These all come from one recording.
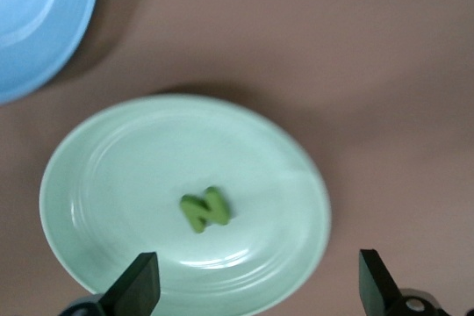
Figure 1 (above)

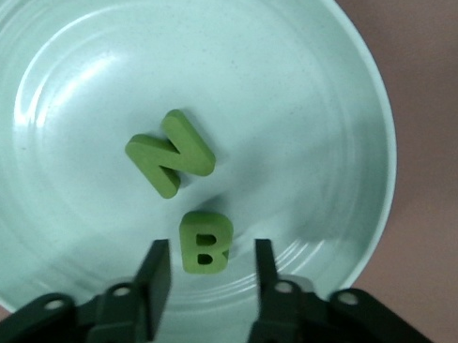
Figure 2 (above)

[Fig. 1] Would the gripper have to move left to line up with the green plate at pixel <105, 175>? yes
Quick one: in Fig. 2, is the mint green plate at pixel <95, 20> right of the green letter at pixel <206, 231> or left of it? left
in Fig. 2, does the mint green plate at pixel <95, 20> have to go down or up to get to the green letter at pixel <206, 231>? down
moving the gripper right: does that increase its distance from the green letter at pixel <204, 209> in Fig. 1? yes
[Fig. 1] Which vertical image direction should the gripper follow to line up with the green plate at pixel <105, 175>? up
